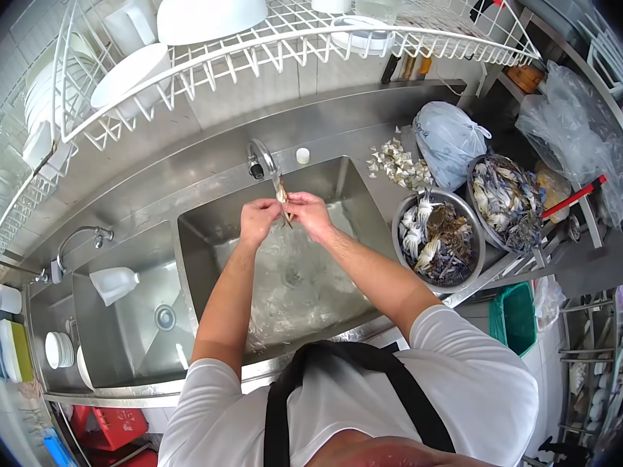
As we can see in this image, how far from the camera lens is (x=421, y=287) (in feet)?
1.240

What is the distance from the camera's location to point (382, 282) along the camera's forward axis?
1.340 feet

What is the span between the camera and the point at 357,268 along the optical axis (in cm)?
44.5

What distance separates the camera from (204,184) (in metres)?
0.736

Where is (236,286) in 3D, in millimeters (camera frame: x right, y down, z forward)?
(-140, 100, 425)

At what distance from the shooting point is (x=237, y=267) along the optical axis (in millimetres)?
443

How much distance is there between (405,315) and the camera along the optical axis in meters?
0.350

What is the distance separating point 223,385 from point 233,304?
16.3 centimetres

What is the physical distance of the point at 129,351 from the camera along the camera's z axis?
2.477ft

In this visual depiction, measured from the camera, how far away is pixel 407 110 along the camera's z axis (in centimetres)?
81.5

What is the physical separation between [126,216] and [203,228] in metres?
0.315

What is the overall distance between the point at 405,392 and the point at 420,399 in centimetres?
2.2

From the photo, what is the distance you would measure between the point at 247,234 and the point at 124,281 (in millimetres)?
700

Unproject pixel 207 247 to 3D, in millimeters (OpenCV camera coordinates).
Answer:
(-417, 56, 896)

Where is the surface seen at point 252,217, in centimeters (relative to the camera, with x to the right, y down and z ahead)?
(-12.5, -3.4, 49.4)

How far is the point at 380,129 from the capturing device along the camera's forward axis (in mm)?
805
